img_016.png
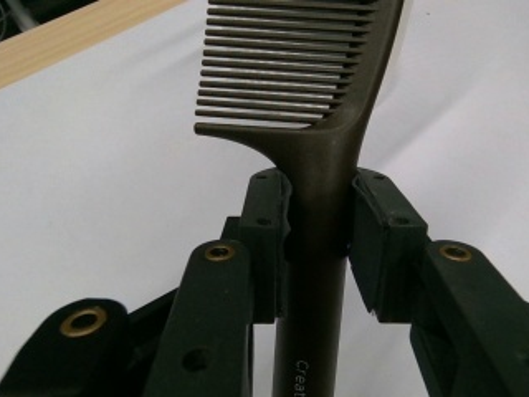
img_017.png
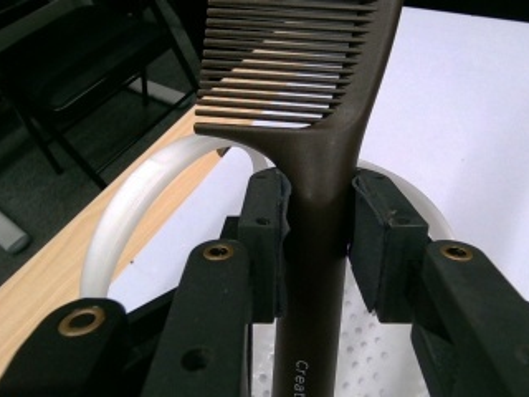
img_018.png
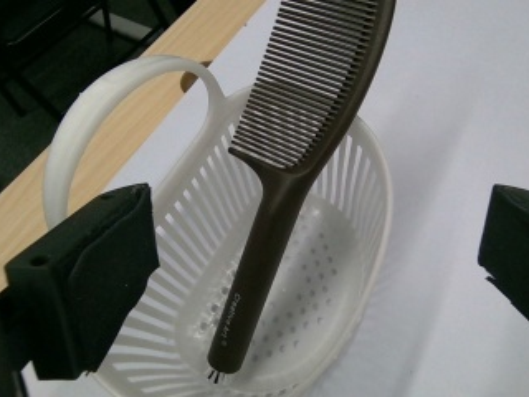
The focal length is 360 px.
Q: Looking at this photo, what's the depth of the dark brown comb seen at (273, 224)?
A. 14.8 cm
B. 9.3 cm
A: A. 14.8 cm
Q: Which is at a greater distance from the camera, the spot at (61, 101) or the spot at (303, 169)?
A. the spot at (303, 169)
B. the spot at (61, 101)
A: B. the spot at (61, 101)
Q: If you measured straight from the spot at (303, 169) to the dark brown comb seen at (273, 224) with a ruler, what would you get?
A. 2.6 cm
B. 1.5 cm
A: A. 2.6 cm
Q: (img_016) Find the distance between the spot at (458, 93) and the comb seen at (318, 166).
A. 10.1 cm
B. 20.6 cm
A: B. 20.6 cm
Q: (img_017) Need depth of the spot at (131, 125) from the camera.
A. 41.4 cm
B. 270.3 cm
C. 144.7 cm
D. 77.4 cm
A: C. 144.7 cm
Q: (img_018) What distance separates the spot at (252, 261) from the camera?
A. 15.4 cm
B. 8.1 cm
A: A. 15.4 cm
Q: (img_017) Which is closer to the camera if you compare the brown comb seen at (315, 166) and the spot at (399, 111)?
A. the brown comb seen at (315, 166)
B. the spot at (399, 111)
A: A. the brown comb seen at (315, 166)
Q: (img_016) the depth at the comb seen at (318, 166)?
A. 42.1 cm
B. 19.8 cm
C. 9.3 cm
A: C. 9.3 cm
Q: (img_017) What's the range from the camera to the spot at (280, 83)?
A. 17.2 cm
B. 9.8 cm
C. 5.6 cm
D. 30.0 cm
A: B. 9.8 cm
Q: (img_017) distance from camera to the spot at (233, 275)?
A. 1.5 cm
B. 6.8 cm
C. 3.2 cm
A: B. 6.8 cm
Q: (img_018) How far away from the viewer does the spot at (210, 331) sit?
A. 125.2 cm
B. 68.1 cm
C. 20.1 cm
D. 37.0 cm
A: C. 20.1 cm
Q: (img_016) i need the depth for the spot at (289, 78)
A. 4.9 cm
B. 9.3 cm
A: B. 9.3 cm
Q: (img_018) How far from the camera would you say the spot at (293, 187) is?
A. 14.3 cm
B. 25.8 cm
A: A. 14.3 cm
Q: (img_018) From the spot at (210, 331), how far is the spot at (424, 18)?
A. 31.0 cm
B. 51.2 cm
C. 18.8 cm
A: A. 31.0 cm
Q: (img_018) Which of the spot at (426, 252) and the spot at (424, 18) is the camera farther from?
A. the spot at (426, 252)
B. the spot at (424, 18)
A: B. the spot at (424, 18)
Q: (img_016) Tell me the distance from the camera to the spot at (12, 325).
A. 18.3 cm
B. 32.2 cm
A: A. 18.3 cm
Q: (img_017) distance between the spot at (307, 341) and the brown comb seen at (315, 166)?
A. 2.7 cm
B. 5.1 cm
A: B. 5.1 cm
